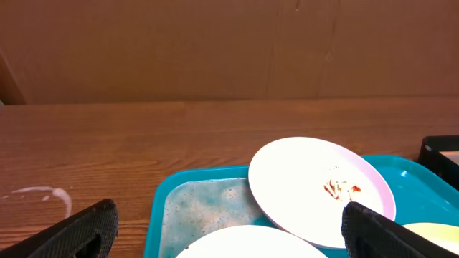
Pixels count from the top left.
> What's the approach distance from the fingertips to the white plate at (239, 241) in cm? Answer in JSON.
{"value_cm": 7.5}
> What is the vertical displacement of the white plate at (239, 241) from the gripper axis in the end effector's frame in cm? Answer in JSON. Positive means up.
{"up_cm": -11.4}
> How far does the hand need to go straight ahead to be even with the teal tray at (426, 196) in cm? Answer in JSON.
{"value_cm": 18.4}
